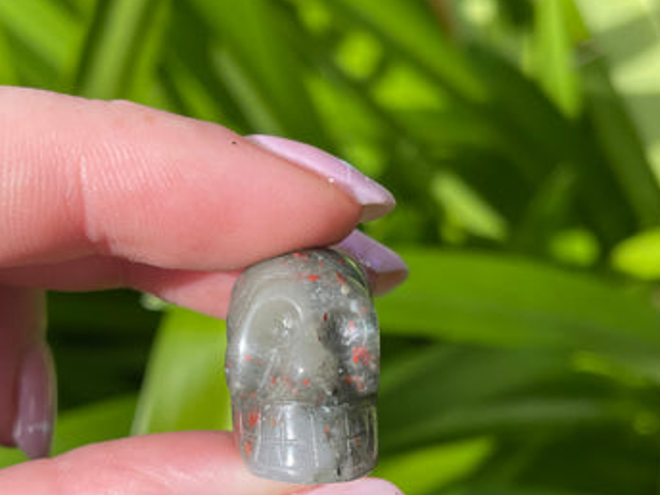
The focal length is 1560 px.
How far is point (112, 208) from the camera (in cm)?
16.8
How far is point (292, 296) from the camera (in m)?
0.149
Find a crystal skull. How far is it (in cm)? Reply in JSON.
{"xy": [304, 367], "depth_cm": 14.5}
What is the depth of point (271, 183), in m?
0.161
